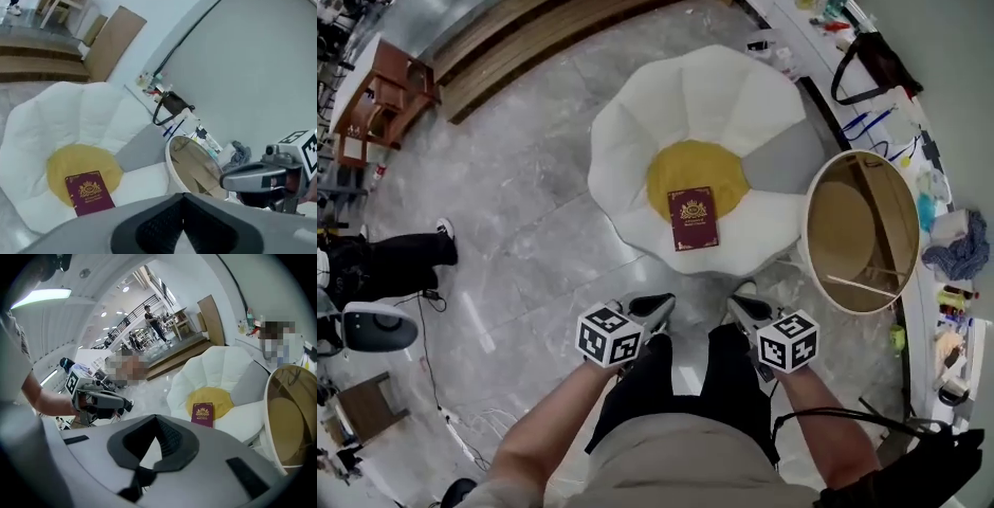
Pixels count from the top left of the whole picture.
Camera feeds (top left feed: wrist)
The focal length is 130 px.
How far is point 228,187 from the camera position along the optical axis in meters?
0.155

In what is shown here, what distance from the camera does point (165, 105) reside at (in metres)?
1.441

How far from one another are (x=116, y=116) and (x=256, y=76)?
1329 millimetres

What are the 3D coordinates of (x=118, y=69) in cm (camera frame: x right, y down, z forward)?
(-51.5, -71.1, 152.5)

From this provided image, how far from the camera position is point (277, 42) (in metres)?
0.802

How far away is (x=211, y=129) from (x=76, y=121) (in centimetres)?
121.9

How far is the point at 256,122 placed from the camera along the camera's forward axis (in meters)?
1.044

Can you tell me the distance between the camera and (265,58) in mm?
903

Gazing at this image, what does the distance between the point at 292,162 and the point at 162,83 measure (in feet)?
5.032

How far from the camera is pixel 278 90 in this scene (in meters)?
0.878

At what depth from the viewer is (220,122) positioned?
1.235 metres

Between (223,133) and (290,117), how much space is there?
74.8cm

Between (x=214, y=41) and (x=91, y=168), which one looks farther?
(x=214, y=41)

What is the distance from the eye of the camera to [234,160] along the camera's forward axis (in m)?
1.074

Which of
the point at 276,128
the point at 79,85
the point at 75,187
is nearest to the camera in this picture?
the point at 75,187

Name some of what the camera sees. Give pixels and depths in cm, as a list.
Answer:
- book [91, 193]: 50.5 cm

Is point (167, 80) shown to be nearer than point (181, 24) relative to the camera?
No

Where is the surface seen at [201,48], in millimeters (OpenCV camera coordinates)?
(451, -895, 1237)
